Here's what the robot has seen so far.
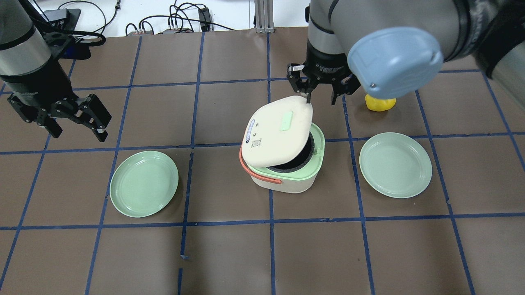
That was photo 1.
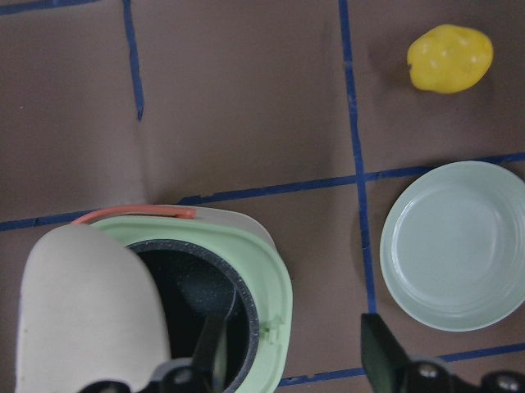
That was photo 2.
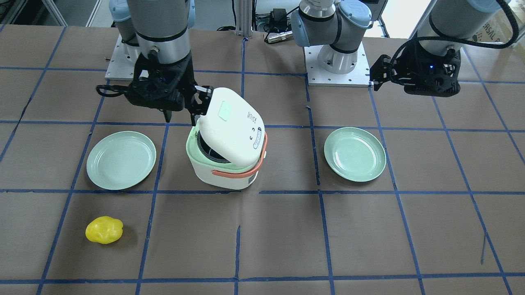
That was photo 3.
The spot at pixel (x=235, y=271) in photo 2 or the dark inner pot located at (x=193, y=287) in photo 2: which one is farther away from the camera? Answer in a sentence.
Between the spot at pixel (x=235, y=271) in photo 2 and the dark inner pot located at (x=193, y=287) in photo 2, the greater distance from the camera belongs to the dark inner pot located at (x=193, y=287) in photo 2.

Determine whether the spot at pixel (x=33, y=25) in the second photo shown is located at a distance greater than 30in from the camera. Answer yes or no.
no

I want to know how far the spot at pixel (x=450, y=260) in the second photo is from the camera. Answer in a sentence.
By my estimate, the spot at pixel (x=450, y=260) in the second photo is 18.0in from the camera.

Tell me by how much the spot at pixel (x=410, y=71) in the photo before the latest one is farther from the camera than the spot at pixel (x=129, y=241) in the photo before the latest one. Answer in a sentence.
The difference in camera distance, the spot at pixel (x=410, y=71) in the photo before the latest one minus the spot at pixel (x=129, y=241) in the photo before the latest one, is 5.1in.

